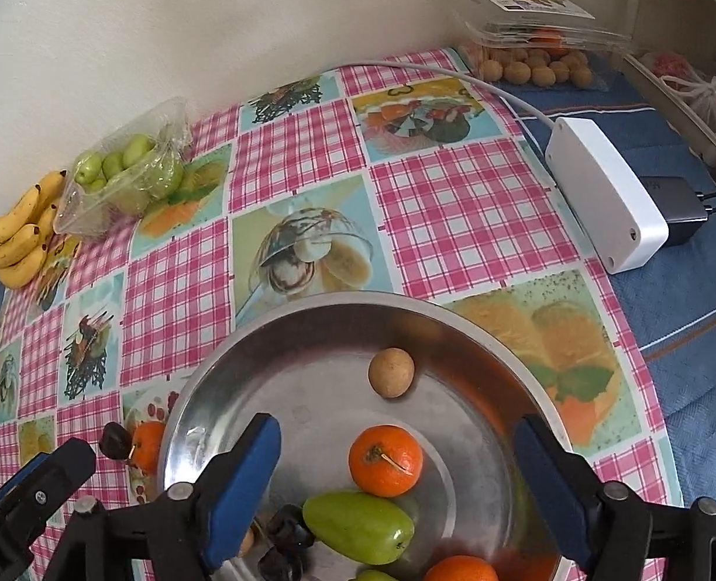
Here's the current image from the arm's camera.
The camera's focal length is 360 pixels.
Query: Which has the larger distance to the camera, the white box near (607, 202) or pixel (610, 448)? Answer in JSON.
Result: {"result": "white box near (607, 202)"}
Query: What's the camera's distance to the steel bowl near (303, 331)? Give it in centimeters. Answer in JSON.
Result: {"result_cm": 20.5}
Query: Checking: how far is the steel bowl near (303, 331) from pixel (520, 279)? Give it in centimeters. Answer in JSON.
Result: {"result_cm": 13.7}
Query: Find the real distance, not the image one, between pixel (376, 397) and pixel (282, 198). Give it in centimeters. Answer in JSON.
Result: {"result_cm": 17.6}
